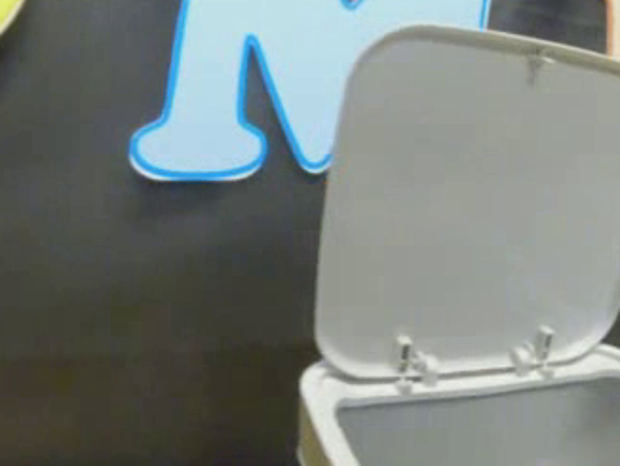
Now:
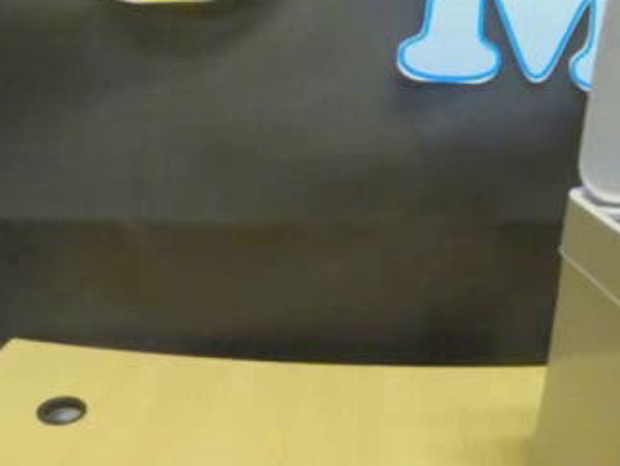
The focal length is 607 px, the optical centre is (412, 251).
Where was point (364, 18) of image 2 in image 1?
[101, 96]
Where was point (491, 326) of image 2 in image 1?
[280, 465]
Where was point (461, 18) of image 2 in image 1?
[214, 94]
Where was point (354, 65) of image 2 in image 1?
[86, 159]
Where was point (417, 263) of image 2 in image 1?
[177, 397]
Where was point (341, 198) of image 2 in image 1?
[76, 323]
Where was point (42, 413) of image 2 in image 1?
out of view
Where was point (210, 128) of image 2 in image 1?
out of view
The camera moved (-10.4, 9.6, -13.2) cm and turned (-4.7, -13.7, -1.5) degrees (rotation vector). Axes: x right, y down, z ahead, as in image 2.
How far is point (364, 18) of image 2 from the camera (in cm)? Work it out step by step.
In image 1: (101, 96)
Lens distortion: too large to triangulate
Estimated depth ≈ 63.5 cm
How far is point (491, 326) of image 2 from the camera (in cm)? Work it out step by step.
In image 1: (280, 465)
Lens distortion: too large to triangulate
Estimated depth ≈ 78.5 cm
